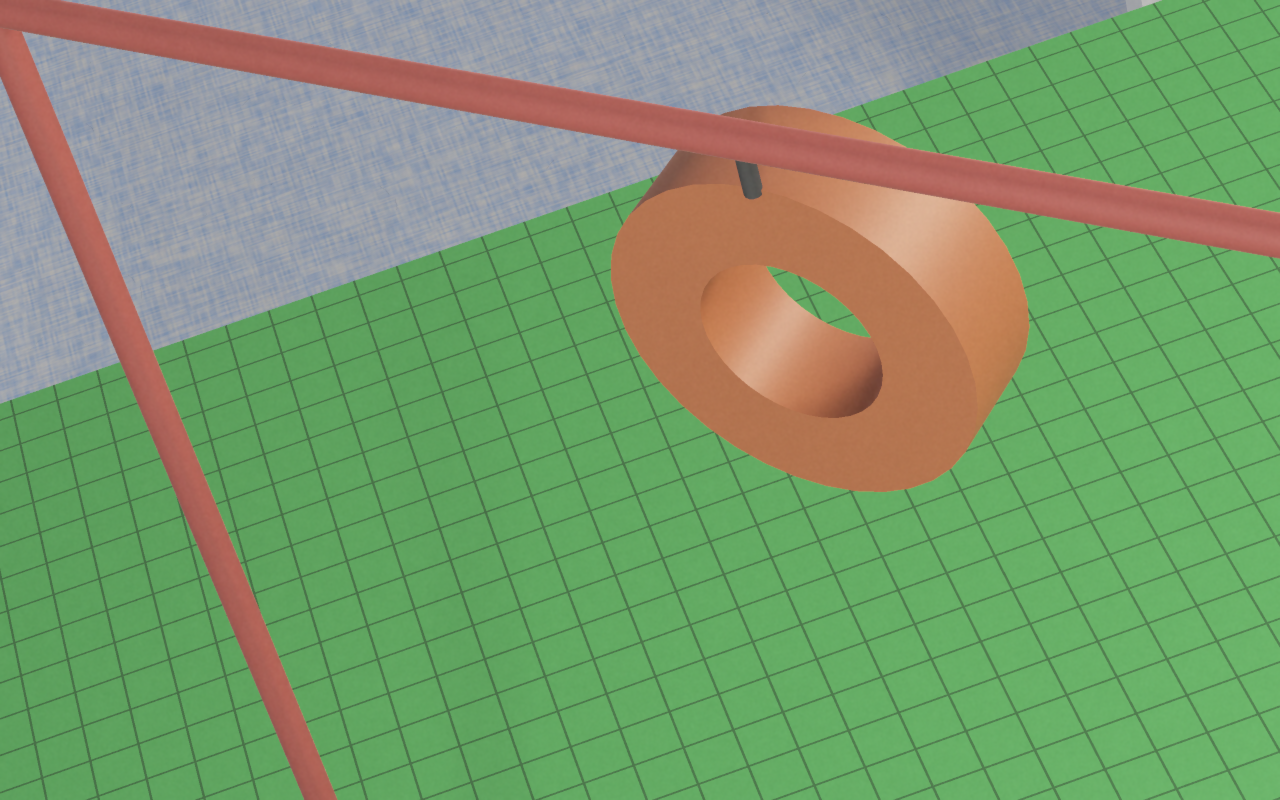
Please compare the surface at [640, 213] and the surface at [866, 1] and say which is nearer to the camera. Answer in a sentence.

The surface at [640, 213] is the nearer one.

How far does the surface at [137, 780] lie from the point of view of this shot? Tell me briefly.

1.085 meters from the camera.

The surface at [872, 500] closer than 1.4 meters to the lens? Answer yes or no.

Yes.

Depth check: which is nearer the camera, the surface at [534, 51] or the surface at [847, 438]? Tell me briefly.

Closer: the surface at [847, 438]

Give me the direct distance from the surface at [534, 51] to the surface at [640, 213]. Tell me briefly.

Approximately 2.175 meters.

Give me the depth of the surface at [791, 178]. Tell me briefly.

0.554 meters.

